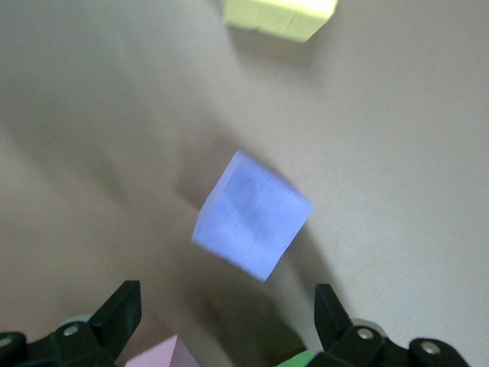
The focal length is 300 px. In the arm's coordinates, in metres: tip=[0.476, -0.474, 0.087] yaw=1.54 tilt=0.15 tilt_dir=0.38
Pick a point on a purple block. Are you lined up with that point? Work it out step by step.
Purple block: pixel (254, 213)
Spot straight below the gripper: (228, 234)
Gap right in the picture ≈ 0.018 m
Gap up in the picture ≈ 0.038 m
Picture right, in the arm's axes = (cos(yaw), sin(yaw)) = (cos(1.54), sin(1.54)) = (0.031, 1.000)
Picture up, in the arm's axes = (-sin(yaw), cos(yaw)) = (-1.000, 0.031)
Move = gap right * picture right + gap up * picture up = 0.018 * (0.031, 1.000) + 0.038 * (-1.000, 0.031) = (-0.037, 0.019) m
Goal = tip + move = (0.476, -0.474) + (-0.037, 0.019) = (0.439, -0.455) m
Distance to move = sqrt((-0.037)^2 + 0.019^2) = 0.042 m
Lined up (within 0.02 m)? 0.042 >= 0.02, so no
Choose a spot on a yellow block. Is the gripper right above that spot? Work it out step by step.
Yellow block: pixel (291, 19)
Spot straight below the gripper: (228, 234)
Gap right in the picture ≈ 0.044 m
Gap up in the picture ≈ 0.157 m
Picture right, in the arm's axes = (cos(yaw), sin(yaw)) = (cos(1.54), sin(1.54)) = (0.031, 1.000)
Picture up, in the arm's axes = (-sin(yaw), cos(yaw)) = (-1.000, 0.031)
Move = gap right * picture right + gap up * picture up = 0.044 * (0.031, 1.000) + 0.157 * (-1.000, 0.031) = (-0.156, 0.049) m
Goal = tip + move = (0.476, -0.474) + (-0.156, 0.049) = (0.320, -0.425) m
Distance to move = sqrt((-0.156)^2 + 0.049^2) = 0.164 m
Lined up (within 0.02 m)? 0.164 >= 0.02, so no
